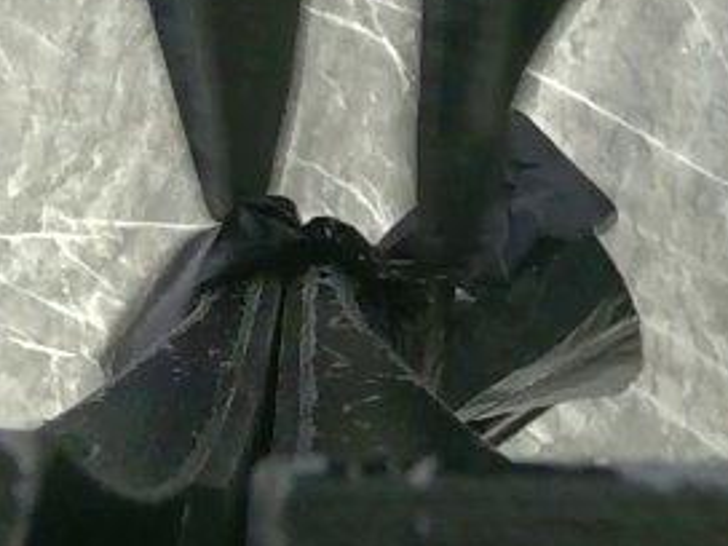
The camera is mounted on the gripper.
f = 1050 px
Query: Give me the depth of the spot at (135, 274).
Result: 52.6cm
Query: The spot at (169, 405) is it farther from camera than the spot at (651, 429)?
Result: No
Query: Depth ordering question: the spot at (266, 416) in front of the spot at (9, 298) relative to the camera?
Result: Yes
